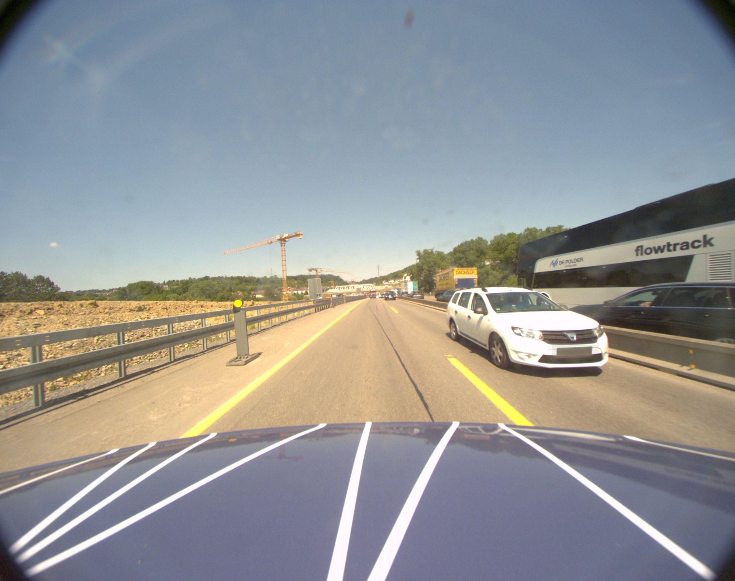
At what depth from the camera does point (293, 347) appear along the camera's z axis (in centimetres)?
818

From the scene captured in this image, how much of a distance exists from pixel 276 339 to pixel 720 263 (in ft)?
42.2

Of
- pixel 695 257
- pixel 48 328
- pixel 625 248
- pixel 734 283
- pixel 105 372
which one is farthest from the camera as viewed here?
pixel 48 328

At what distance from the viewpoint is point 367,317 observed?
53.3ft

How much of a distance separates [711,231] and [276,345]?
1235cm

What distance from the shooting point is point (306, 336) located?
33.6 ft

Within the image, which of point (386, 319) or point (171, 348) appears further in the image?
point (386, 319)

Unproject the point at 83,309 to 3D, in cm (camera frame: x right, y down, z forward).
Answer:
(-1361, 77, 1231)

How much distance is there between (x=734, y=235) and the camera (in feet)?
19.9

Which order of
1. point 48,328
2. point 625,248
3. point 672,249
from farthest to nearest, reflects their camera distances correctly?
1. point 48,328
2. point 625,248
3. point 672,249

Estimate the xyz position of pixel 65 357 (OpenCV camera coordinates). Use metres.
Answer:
(-10.41, 2.19, 8.86)

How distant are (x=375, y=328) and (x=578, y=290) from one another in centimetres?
866

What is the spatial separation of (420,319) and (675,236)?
9.36m

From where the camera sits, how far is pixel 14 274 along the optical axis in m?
61.1

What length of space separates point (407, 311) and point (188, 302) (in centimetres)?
1611

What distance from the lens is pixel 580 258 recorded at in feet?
34.5

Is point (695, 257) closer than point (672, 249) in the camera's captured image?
Yes

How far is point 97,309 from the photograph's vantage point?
42.1ft

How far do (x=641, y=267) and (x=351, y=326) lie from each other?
1062 centimetres

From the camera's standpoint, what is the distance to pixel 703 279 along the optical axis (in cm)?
662

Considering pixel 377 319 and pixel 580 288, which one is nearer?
pixel 580 288

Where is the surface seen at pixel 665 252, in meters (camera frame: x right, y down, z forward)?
(8.46, -1.16, 7.37)

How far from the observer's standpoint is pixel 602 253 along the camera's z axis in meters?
9.53
